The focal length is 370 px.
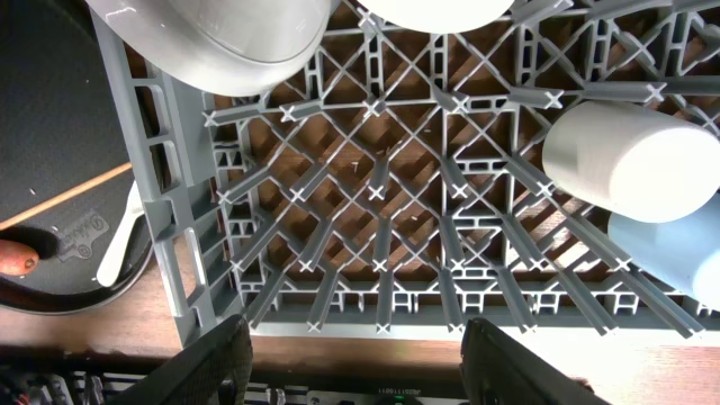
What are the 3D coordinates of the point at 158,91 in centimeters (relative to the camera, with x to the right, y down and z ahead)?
(-13.4, -7.5, 24.6)

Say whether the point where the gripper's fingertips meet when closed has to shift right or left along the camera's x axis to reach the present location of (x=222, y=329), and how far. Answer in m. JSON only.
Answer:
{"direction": "left", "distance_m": 0.030}

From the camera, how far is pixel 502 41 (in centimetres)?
25.1

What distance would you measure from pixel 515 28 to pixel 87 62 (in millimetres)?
352

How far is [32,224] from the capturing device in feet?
1.243

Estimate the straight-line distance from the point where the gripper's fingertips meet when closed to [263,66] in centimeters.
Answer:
14.1

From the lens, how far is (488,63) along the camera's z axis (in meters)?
0.257

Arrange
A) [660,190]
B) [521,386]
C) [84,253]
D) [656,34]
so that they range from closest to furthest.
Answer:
[521,386] < [660,190] < [656,34] < [84,253]

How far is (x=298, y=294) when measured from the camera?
351mm

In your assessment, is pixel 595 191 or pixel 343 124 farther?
pixel 343 124

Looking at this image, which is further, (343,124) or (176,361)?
(343,124)

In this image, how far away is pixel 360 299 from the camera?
0.334 meters

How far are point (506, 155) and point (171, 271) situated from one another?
0.846 ft

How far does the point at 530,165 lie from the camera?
25.5cm

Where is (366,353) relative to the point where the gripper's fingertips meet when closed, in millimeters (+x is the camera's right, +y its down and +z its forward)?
(10, 121, 280)

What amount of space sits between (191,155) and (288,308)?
167 millimetres

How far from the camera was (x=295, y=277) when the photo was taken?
0.345 metres

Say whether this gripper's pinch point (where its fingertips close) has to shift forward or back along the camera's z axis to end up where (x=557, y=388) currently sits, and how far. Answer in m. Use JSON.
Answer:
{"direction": "back", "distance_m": 0.035}

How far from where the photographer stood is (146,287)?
37.9 cm

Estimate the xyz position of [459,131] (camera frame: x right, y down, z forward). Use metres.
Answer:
(0.079, -0.055, 0.281)

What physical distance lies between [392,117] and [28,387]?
52.0 cm

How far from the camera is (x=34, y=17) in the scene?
0.310m

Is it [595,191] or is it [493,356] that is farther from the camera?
[595,191]

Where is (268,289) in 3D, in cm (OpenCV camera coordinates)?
(-7.4, 7.3, 30.7)

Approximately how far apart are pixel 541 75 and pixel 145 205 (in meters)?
0.285

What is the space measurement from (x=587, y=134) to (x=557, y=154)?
0.091 feet

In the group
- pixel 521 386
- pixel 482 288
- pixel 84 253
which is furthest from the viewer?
pixel 84 253
